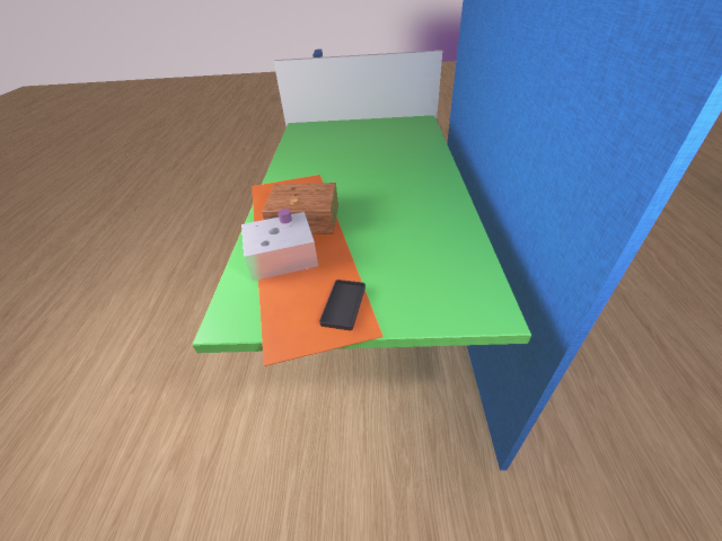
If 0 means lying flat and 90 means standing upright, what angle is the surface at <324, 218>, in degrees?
90
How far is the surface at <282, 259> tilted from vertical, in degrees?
0
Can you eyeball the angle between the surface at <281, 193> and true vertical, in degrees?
90
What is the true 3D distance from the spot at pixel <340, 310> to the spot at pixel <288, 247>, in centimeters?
17.1
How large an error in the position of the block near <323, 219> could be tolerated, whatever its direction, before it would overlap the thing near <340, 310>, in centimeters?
17.5
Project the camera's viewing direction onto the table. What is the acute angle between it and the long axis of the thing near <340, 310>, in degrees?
15
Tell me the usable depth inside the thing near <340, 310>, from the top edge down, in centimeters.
0.9
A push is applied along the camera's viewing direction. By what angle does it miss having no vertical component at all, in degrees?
42
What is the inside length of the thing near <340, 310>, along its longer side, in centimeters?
11.2
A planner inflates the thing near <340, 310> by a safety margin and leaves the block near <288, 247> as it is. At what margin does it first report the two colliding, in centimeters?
7.3
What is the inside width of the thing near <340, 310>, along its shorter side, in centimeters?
5.8
